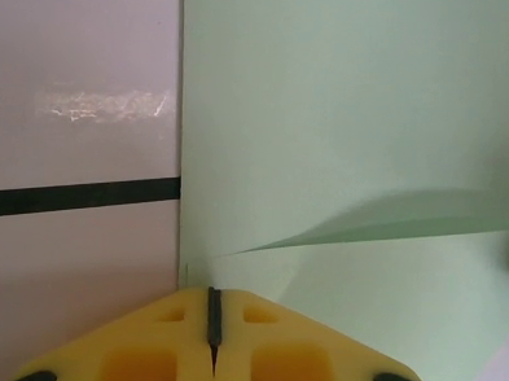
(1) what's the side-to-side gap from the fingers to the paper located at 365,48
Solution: right: 32 mm
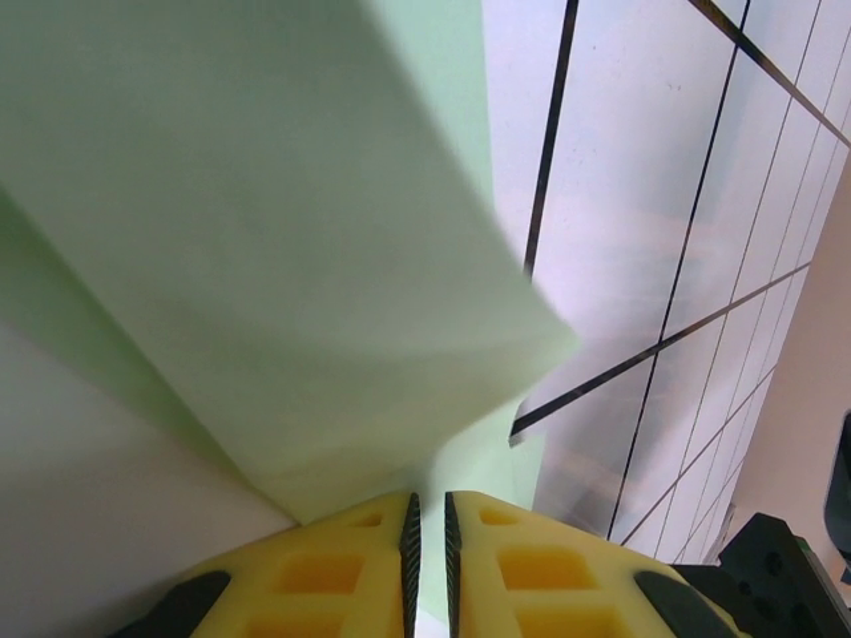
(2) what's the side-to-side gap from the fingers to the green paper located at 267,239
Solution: left: 19 mm
